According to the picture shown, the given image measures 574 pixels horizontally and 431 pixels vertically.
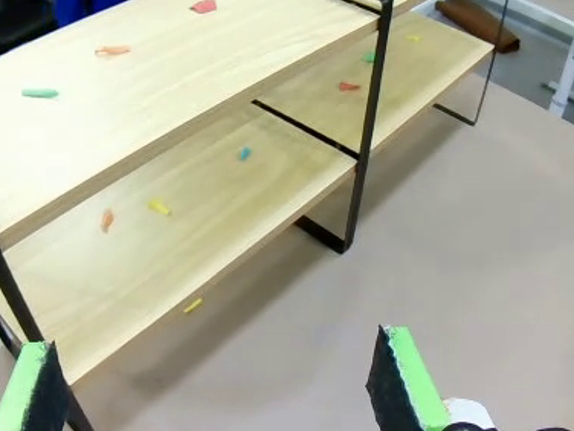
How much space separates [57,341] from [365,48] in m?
0.606

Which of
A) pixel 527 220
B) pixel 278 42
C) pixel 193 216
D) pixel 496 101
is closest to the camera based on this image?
pixel 278 42

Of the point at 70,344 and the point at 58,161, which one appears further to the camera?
the point at 70,344

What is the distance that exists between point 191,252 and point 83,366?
0.495 ft

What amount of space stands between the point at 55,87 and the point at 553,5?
1.801m

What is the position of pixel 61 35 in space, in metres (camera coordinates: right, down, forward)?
(-0.200, -0.163, 0.452)

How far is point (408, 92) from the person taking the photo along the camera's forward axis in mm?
728

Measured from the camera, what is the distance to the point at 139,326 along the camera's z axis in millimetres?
459

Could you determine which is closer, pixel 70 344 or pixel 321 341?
pixel 70 344

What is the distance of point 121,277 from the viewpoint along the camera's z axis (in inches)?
19.38

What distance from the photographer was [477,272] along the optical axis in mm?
728

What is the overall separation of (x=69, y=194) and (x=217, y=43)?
197mm

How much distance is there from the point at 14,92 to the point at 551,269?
70.9cm

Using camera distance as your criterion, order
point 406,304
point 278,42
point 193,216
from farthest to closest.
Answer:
point 406,304 > point 193,216 > point 278,42

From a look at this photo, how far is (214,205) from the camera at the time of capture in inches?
22.22

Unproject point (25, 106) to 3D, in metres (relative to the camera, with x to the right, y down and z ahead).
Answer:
(-0.193, -0.082, 0.375)

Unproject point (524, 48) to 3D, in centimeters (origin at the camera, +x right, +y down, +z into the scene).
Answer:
(138.8, -94.4, 290.4)

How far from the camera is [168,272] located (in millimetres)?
502

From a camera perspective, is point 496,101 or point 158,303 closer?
point 158,303

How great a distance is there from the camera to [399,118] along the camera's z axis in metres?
0.686

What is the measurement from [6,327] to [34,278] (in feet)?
0.184

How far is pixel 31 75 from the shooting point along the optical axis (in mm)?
404

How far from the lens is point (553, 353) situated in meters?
0.641
